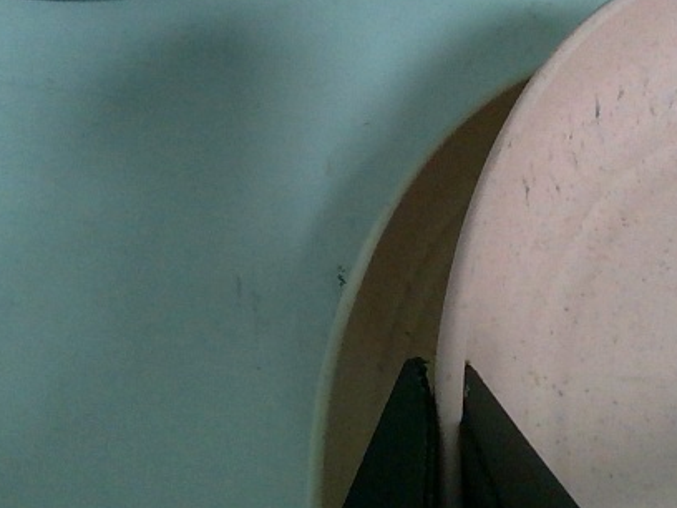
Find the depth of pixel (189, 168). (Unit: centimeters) Roughly 16.2 centimeters
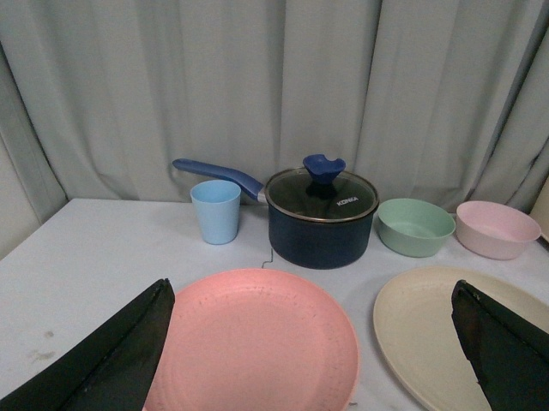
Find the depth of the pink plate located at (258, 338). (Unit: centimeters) Roughly 39.4 centimeters
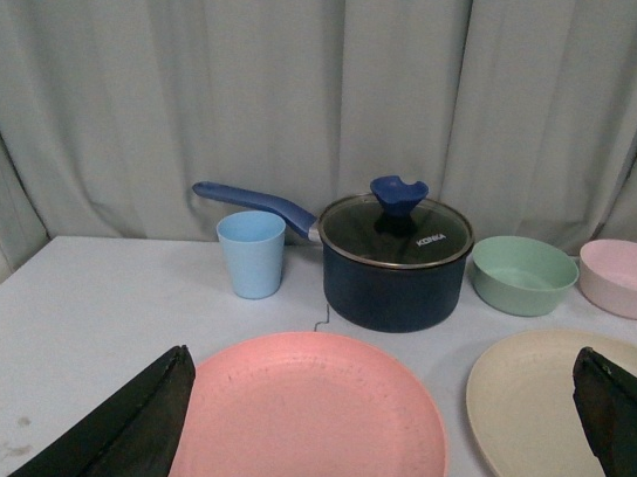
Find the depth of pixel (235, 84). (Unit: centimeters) Roughly 52.2 centimeters
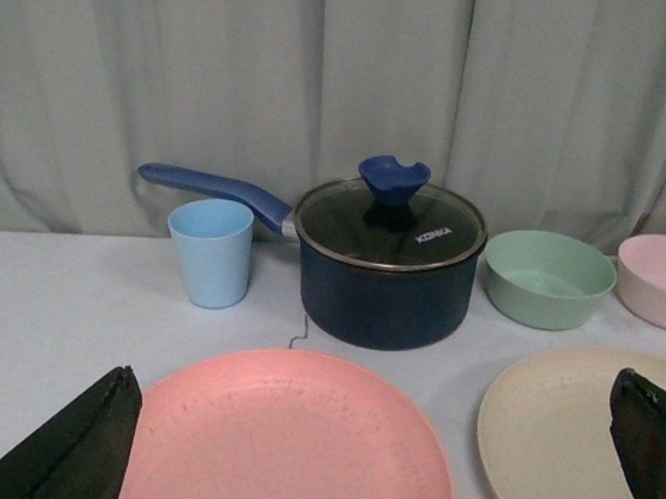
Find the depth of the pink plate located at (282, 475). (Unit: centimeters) Roughly 38.7 centimeters
